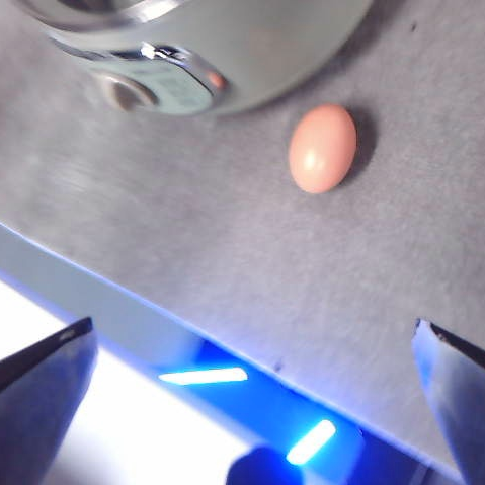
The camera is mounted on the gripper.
**Give me the range from the camera to the egg.**
286 mm.

**What's the egg's width?**
43 mm.

